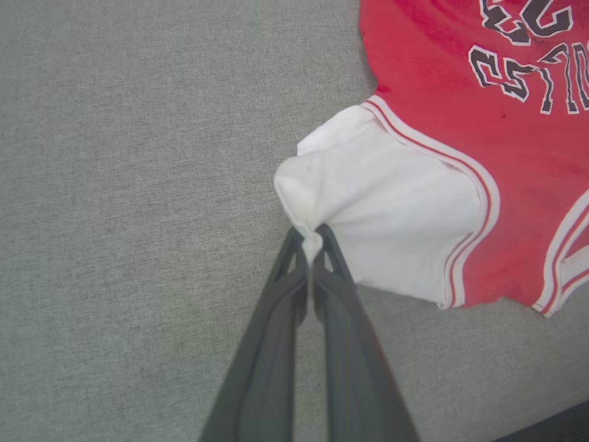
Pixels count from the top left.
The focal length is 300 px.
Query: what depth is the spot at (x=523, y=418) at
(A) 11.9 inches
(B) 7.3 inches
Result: B
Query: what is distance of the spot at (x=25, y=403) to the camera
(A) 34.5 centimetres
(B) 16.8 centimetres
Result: B
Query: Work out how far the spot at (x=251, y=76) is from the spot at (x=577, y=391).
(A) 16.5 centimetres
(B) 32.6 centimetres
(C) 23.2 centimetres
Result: B
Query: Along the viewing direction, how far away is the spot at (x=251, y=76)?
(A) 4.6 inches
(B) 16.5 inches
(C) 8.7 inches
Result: C
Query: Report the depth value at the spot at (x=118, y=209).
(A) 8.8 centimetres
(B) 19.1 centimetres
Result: B
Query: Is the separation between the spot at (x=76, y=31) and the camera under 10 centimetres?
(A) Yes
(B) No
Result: B
